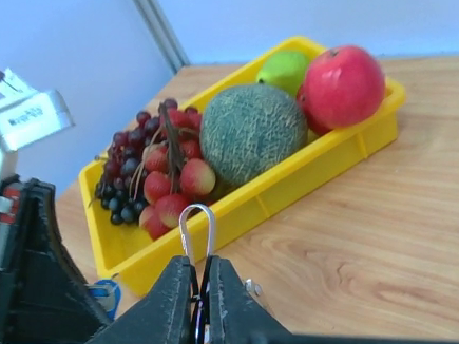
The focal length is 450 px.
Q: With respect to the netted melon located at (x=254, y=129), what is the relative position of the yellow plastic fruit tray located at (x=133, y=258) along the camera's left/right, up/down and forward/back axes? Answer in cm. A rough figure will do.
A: left: 12, down: 13, forward: 1
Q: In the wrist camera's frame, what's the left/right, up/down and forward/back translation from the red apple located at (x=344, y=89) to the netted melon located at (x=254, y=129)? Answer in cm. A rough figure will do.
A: left: 8, down: 3, forward: 4
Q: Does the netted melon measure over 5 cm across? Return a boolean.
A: True
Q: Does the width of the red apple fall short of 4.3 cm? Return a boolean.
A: False
